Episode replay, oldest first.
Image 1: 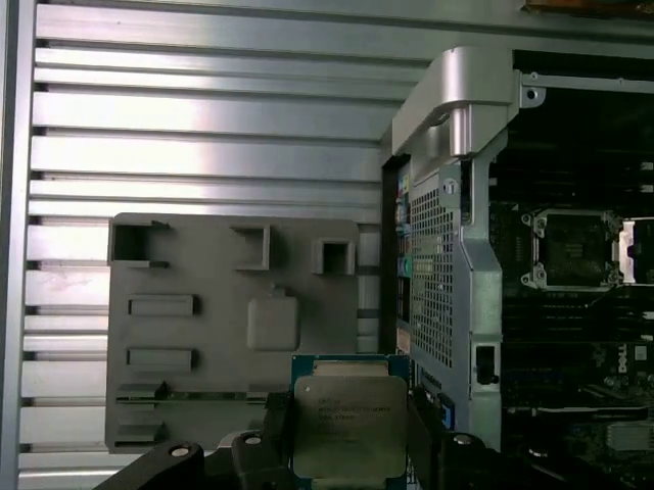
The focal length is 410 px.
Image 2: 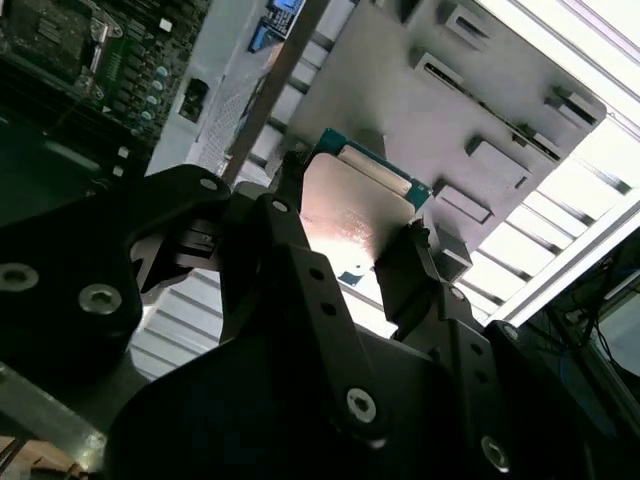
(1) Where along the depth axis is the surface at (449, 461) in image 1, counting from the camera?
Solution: Roughly 10.3 cm
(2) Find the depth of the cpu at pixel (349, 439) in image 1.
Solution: Roughly 15.0 cm
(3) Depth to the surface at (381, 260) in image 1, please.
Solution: Roughly 36.3 cm
